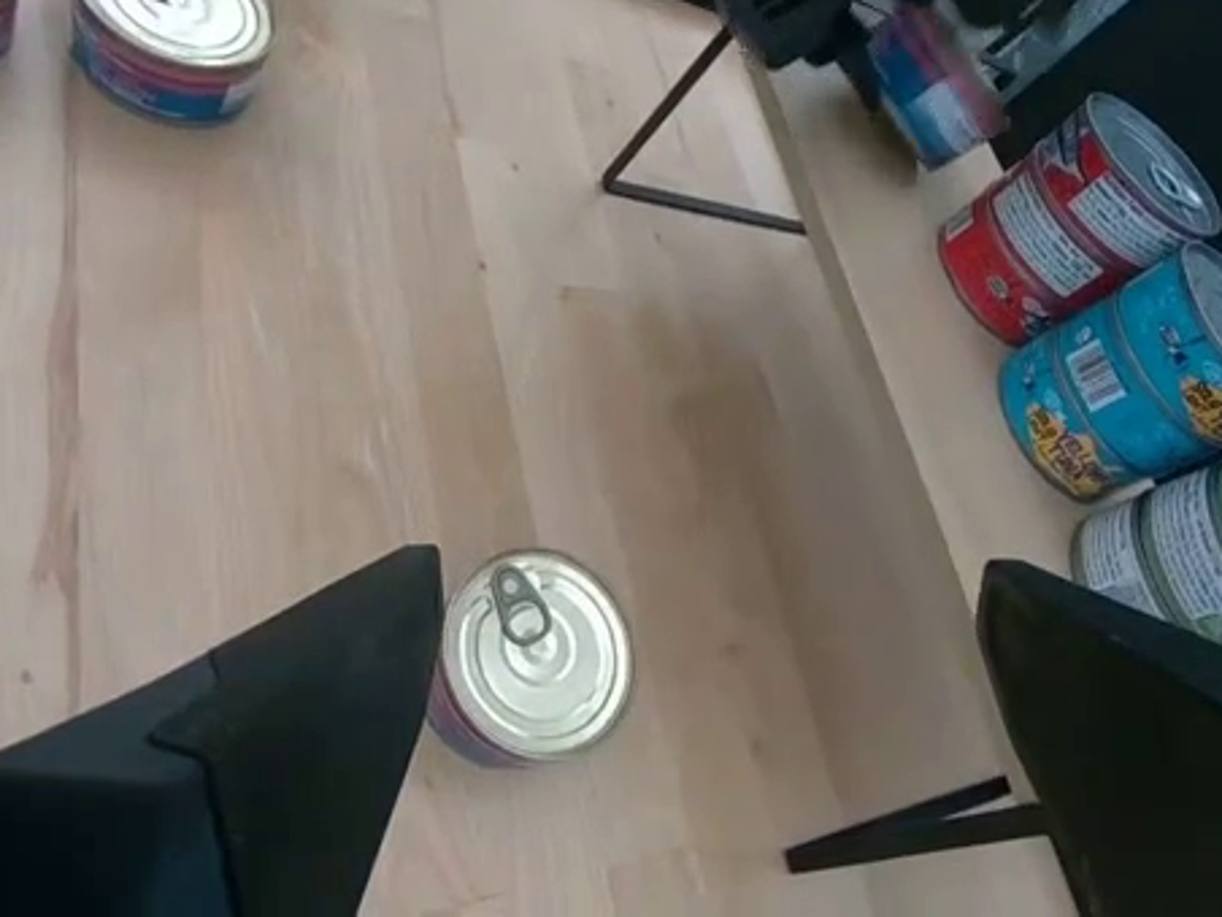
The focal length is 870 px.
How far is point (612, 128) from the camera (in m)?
0.601
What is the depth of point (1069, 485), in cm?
40.4
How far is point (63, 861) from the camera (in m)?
0.044
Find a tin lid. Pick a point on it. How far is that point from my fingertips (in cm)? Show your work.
Where the fingertips would meet: at (723, 585), depth ≈ 10.9 cm
Tin lid: at (182, 1), depth ≈ 40.0 cm
Forward = object depth - fingertip depth = 40.0 - 10.9 = 29.1 cm
Right of the fingertips ≈ -22.2 cm
Down from the fingertips ≈ -22.0 cm
Straight-line distance = √(forward² + right² + down²) = √(29.1² + (-22.2)² + (-22.0)²) = 42.7 cm
